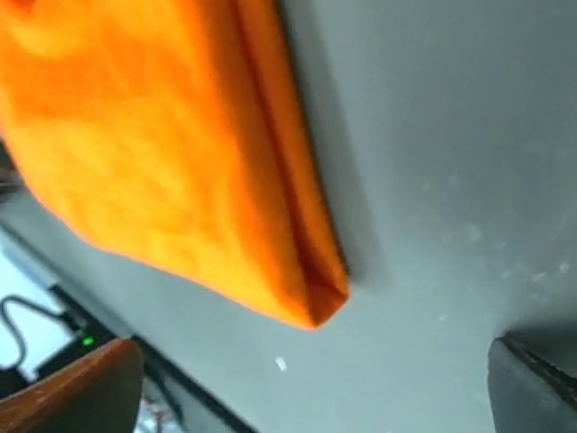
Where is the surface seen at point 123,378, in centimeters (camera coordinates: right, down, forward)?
(-3.3, 3.3, 13.3)

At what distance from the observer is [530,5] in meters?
0.090

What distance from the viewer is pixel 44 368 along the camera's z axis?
567mm

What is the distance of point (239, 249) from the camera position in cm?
16.1

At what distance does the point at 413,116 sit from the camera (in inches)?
4.79

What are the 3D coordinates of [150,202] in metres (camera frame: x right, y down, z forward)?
(-0.036, -0.003, 0.175)

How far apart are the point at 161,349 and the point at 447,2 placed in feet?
1.289

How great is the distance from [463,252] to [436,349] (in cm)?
4.3

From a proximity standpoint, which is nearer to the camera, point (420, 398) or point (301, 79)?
point (301, 79)

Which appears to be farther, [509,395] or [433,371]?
[433,371]

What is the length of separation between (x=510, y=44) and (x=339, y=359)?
147 mm

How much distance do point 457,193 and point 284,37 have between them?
48mm

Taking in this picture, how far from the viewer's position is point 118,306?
0.479 metres

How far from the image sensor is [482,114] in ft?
0.357

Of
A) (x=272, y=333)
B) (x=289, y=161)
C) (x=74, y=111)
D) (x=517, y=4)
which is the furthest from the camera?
(x=272, y=333)

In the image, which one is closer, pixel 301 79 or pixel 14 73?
pixel 301 79

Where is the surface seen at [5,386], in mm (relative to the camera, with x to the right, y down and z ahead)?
(-230, 139, 540)

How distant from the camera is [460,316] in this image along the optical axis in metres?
0.149

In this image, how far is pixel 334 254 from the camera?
169 millimetres

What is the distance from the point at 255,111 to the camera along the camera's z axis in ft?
0.466

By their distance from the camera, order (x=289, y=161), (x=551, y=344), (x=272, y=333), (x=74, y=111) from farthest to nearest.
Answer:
(x=272, y=333)
(x=74, y=111)
(x=289, y=161)
(x=551, y=344)

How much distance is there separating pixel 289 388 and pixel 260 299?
0.125 metres
